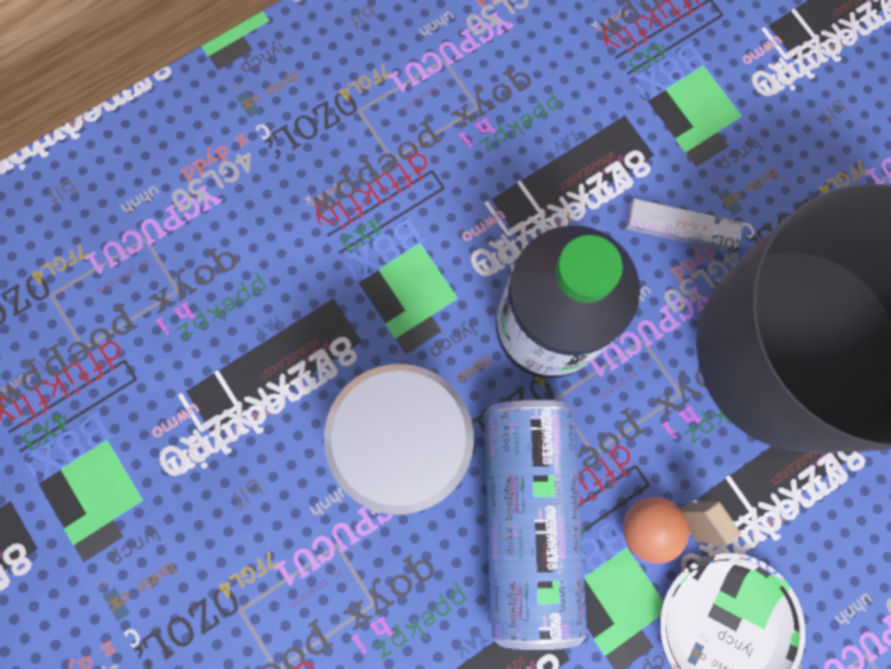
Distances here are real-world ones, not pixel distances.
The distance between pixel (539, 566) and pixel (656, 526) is 0.074 m.
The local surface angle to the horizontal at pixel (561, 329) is 53 deg.
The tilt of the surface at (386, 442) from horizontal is 0 deg.
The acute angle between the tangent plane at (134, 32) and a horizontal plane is 90 deg.
